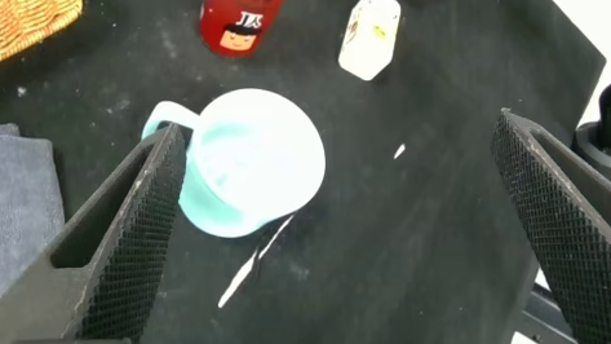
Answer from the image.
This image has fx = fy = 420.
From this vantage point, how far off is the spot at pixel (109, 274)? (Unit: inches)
3.1in
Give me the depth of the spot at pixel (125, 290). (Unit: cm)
8.6cm
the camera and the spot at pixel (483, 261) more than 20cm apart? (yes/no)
yes
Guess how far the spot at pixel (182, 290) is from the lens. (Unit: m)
0.287m
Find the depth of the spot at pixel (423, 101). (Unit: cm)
45.9cm
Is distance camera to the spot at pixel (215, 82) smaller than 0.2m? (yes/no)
no
